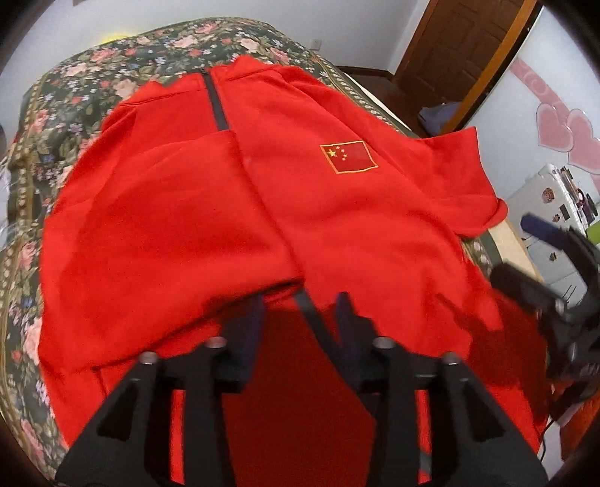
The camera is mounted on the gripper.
[request] Taking the surface at [207, 216] as the closer one, how much farther is the surface at [233, 147] in mm? Leave out the unit.
[reply] 31
[request] the depth at the surface at [212, 396] in mm? Leave out the unit.
[reply] 52
[request] Could you figure out which of the surface at [160, 72] and the surface at [124, 326] is farther away?
[reply] surface at [160, 72]
